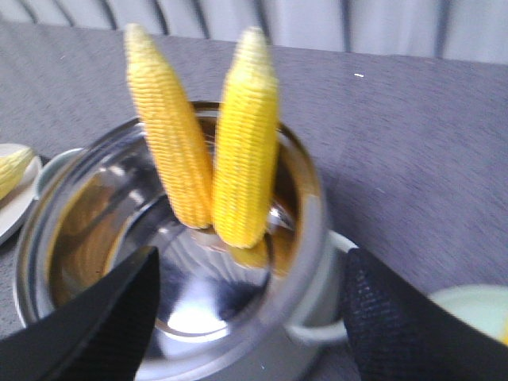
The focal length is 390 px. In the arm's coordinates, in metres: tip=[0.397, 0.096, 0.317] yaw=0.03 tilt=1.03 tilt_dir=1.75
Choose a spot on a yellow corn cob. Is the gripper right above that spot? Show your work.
Yellow corn cob: pixel (175, 138)
Spot straight below the gripper: below the image
Gap right in the image ~ -0.087 m
Gap up in the image ~ 0.166 m
Image right, in the arm's axes = (cos(yaw), sin(yaw)) = (cos(0.03), sin(0.03)) = (1.000, 0.030)
Image up, in the arm's axes = (-sin(yaw), cos(yaw)) = (-0.030, 1.000)
Move = gap right * image right + gap up * image up = -0.087 * (1.000, 0.030) + 0.166 * (-0.030, 1.000) = (-0.092, 0.163) m
Target = tip + move = (0.397, 0.096) + (-0.092, 0.163) = (0.305, 0.259) m
Length of the move = sqrt((-0.092)**2 + 0.163**2) = 0.187 m
Lined up (within 0.02 m)? 0.187 >= 0.02, so no
